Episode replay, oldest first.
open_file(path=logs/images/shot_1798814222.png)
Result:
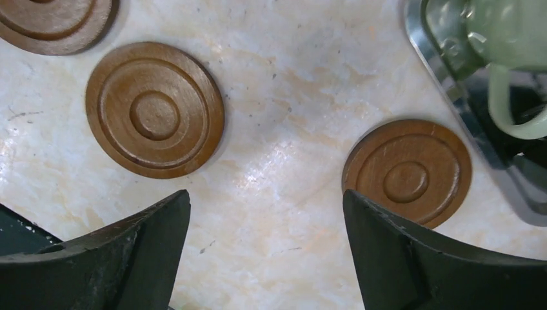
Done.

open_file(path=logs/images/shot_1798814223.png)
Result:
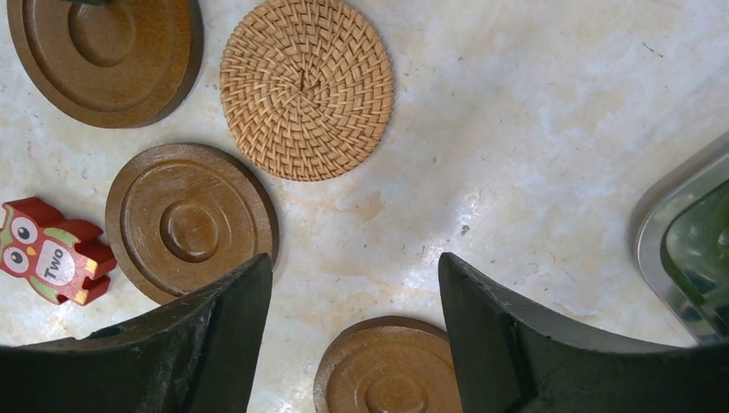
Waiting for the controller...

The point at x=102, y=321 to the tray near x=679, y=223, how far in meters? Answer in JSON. {"value_m": 0.370}
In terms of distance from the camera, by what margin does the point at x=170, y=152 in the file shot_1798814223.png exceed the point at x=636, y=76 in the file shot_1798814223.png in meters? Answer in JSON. {"value_m": 0.029}
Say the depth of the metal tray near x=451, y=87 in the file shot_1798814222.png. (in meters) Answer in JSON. {"value_m": 0.219}
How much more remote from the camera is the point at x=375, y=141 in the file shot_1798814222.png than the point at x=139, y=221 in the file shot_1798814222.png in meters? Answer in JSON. {"value_m": 0.137}
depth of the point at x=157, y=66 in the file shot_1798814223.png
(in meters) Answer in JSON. {"value_m": 0.204}
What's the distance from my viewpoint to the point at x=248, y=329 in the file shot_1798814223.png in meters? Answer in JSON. {"value_m": 0.115}
